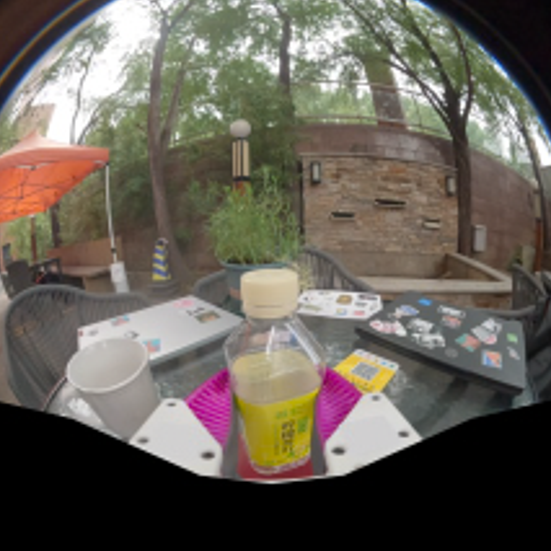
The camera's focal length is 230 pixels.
Q: Point to a bottle. If something is missing from the image, reply skip.
A: (272,378)
Q: How far is the spot at pixel (443,174) beyond the spot at pixel (345,285) as seen from the camera (metres)?
A: The gap is 1.67 metres.
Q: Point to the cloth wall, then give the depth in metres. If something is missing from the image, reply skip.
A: skip
Q: If you measured straight from the spot at pixel (376,265) to the spot at pixel (239,262) with a ruler, what would you get (metres)?
A: Roughly 3.11 metres.
